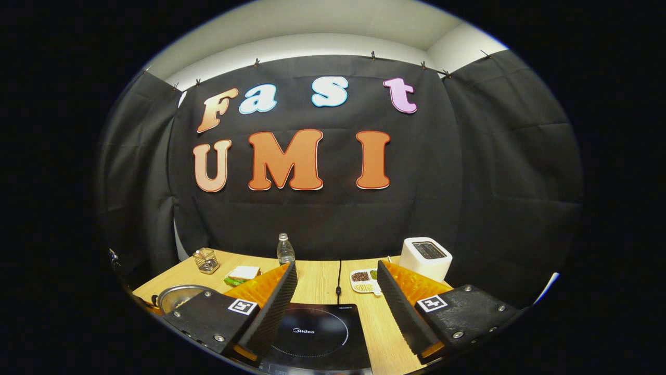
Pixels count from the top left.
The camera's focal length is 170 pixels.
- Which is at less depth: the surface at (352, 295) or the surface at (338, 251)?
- In the comparison between the surface at (352, 295) and the surface at (338, 251), the closer to the camera is the surface at (352, 295).
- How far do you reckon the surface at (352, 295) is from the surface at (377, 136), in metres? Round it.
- Taking depth into account, the surface at (352, 295) and the surface at (377, 136) are 0.76 m apart.
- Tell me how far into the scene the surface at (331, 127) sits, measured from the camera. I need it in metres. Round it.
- From the viewpoint of this photo, the surface at (331, 127) is 0.73 m away.
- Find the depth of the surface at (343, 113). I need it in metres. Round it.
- The camera's distance to the surface at (343, 113) comes out to 0.73 m.
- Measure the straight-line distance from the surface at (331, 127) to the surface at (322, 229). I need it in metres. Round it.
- distance from the surface at (331, 127) to the surface at (322, 229) is roughly 0.55 m
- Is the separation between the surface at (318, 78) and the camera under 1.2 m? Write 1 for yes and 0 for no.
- 1
